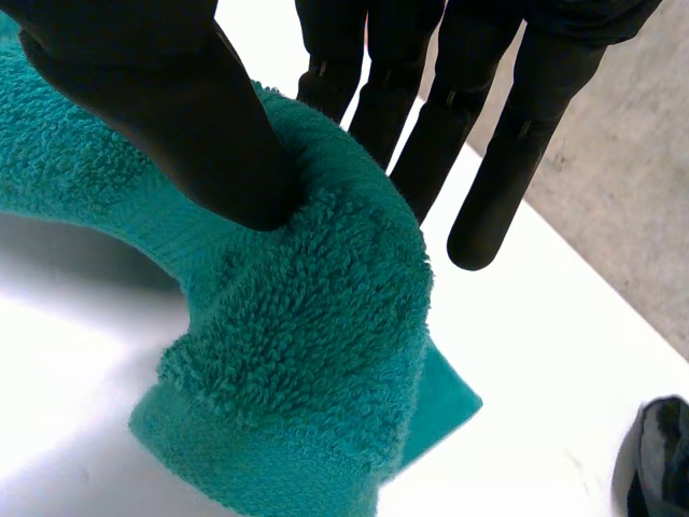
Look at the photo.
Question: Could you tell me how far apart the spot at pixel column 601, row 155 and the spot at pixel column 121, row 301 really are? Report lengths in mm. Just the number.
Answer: 620

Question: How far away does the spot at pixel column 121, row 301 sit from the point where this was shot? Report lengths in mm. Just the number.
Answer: 212

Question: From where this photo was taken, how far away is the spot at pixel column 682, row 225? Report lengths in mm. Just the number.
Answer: 546

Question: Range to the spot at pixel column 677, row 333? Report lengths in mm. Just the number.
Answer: 577

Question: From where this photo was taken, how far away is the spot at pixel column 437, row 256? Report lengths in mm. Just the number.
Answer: 401

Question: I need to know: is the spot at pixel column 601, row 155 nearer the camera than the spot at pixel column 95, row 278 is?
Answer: no

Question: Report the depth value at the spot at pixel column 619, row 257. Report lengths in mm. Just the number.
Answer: 597

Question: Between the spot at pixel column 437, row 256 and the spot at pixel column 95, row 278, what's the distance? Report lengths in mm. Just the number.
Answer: 286

